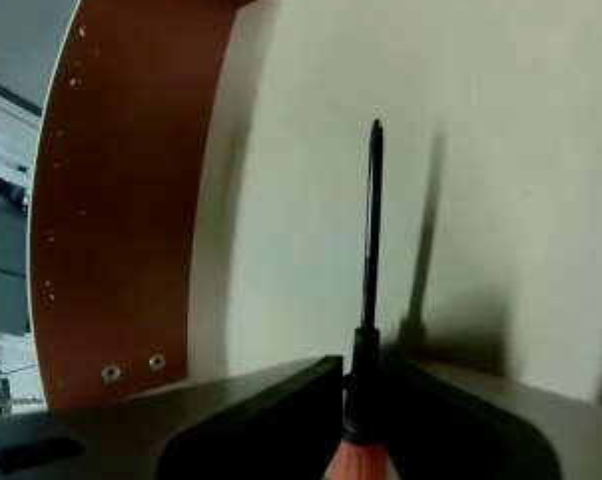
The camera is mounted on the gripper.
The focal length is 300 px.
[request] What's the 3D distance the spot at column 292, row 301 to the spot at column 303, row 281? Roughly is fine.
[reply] 1 cm
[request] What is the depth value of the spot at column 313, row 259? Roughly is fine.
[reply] 13 cm
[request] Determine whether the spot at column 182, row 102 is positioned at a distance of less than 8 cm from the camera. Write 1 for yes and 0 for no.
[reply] 0
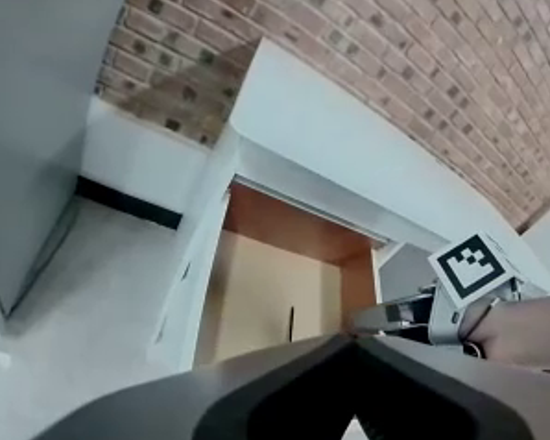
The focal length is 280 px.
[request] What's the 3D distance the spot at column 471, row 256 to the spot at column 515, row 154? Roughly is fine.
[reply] 121 cm
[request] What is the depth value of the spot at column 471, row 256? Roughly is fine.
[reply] 23 cm
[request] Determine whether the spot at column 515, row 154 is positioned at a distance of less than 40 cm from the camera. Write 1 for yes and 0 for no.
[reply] 0
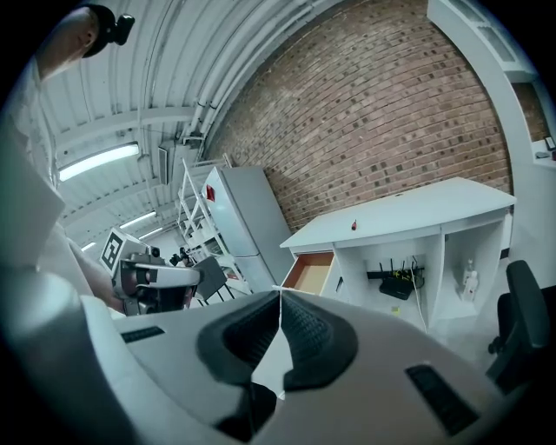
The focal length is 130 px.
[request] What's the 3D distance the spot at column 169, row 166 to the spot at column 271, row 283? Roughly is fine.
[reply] 291 cm
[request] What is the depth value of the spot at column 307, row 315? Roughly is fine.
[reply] 8 cm
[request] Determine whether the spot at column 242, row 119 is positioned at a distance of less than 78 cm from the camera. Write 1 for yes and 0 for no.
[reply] 0
